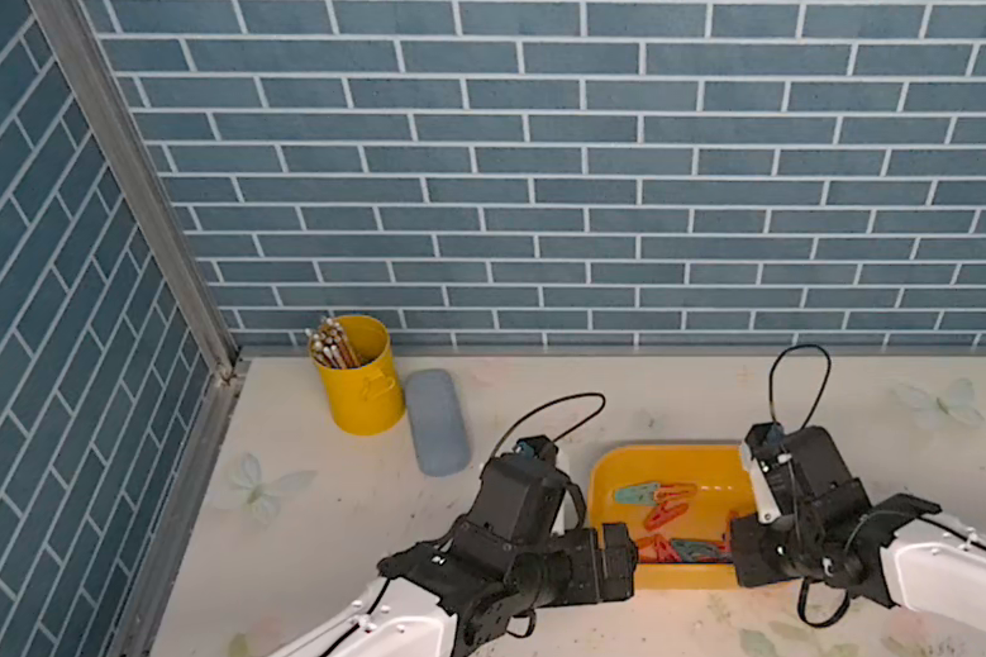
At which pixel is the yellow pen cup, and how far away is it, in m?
(366, 396), 1.077 m
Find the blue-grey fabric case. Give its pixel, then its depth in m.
(438, 429), 1.120 m
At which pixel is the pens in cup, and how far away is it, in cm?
(328, 344), 100.0 cm
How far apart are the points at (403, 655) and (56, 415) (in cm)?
56.9
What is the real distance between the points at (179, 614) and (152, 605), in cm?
4.9
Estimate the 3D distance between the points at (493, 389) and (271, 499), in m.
0.297
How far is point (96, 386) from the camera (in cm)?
97.9
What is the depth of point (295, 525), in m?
1.066
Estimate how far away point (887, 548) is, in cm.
66.1
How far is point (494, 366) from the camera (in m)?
1.227
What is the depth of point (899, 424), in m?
1.165
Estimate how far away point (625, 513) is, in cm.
107.2
